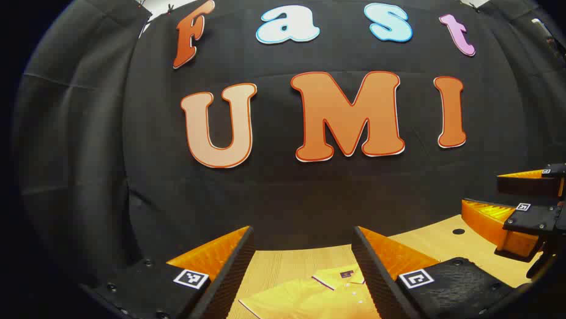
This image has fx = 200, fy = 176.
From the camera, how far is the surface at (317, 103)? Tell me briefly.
Its depth is about 61.7 cm.
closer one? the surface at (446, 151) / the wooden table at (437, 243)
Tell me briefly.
The wooden table at (437, 243) is nearer the lens.
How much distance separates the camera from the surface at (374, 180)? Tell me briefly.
Roughly 62.3 cm from the viewpoint.
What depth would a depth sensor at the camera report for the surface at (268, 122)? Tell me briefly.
Around 64.6 cm.
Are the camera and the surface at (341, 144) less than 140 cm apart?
Yes.
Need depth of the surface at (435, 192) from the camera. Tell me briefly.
Somewhere near 59.5 cm.
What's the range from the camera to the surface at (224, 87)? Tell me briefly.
Maybe 65.1 cm.
